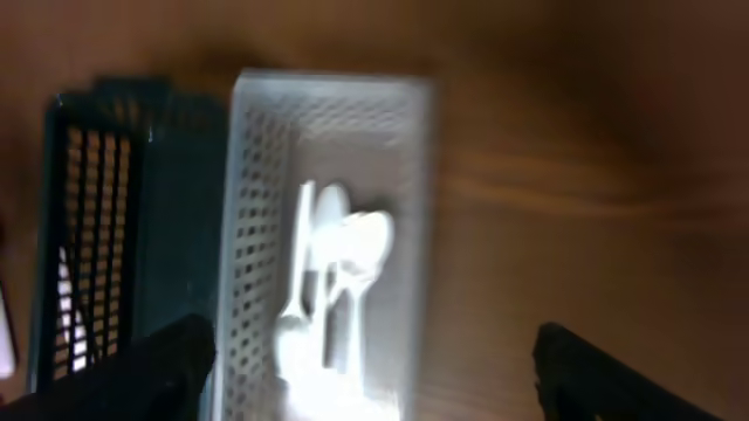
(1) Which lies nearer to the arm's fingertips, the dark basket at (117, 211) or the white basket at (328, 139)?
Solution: the white basket
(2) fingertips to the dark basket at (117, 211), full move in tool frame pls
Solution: 20.7 cm to the left / 5.7 cm down / 20.4 cm forward
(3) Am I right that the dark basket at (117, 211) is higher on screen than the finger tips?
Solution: yes
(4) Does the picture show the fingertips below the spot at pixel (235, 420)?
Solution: no
